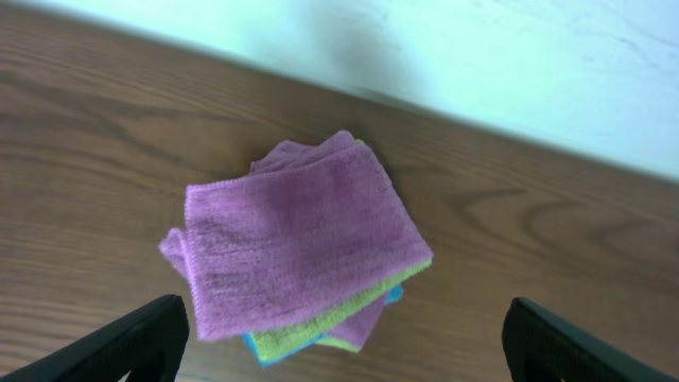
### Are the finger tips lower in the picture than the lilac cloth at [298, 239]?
Yep.

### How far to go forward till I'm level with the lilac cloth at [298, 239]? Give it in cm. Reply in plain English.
Looks like 13.1 centimetres.

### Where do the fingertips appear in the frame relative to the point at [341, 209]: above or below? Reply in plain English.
The fingertips appear below the point at [341, 209] in the frame.

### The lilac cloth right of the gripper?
nope

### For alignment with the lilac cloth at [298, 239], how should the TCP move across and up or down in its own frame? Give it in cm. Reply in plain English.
The gripper should go 3.0 centimetres to the left and 6.4 centimetres down.

